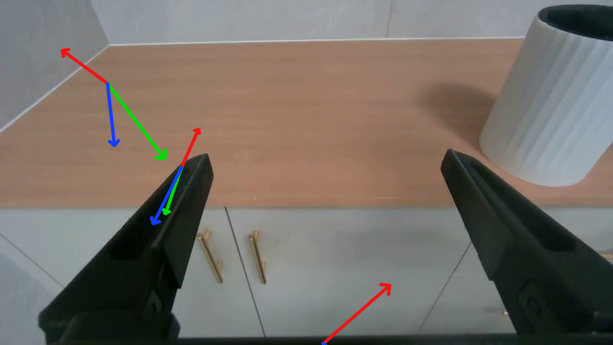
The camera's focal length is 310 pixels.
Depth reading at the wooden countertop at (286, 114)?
About 0.585 m
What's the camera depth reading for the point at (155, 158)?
About 0.497 m
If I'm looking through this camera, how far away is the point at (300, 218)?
About 0.470 m
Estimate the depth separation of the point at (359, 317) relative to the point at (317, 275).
About 0.193 m
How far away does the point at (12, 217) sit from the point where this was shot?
About 0.480 m
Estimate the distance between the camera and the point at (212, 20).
About 0.843 m
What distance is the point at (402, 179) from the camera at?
About 0.450 m
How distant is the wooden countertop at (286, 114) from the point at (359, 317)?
About 0.564 m
